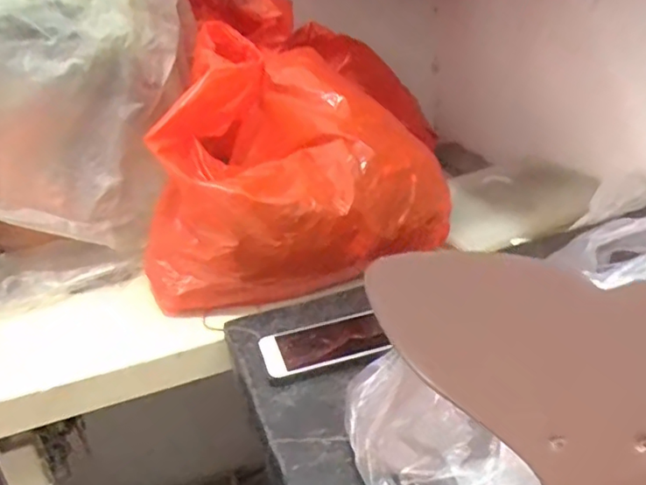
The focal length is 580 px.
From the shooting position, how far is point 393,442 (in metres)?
0.359

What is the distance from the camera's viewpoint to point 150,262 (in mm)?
684

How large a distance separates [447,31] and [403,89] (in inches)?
6.68

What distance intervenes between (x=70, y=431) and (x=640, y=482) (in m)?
0.683

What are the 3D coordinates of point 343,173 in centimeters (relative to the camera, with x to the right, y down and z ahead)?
(2.2, -7.4, 62.9)

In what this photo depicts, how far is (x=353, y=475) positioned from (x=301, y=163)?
0.354 metres

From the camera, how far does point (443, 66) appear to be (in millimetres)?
1116

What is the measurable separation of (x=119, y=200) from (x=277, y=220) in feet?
0.879

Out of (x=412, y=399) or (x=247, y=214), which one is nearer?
(x=412, y=399)

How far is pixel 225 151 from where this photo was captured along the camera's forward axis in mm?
736

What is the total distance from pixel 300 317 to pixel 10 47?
44.3cm

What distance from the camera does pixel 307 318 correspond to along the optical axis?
60.1 cm

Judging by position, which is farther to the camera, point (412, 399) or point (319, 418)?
point (319, 418)

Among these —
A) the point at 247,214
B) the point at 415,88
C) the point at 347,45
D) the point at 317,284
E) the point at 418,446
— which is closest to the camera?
the point at 418,446

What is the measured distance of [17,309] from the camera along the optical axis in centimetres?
70.6

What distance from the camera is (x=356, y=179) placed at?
625 mm

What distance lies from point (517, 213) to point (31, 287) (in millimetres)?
628

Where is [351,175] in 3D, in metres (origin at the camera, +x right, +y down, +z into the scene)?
(0.031, -0.072, 0.626)

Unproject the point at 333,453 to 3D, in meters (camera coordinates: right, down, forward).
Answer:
(0.007, 0.155, 0.427)

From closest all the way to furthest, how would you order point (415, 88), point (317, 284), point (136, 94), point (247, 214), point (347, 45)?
point (247, 214) → point (317, 284) → point (136, 94) → point (347, 45) → point (415, 88)

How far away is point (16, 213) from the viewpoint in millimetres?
694

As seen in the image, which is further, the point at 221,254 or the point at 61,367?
the point at 61,367

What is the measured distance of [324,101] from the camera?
28.63 inches
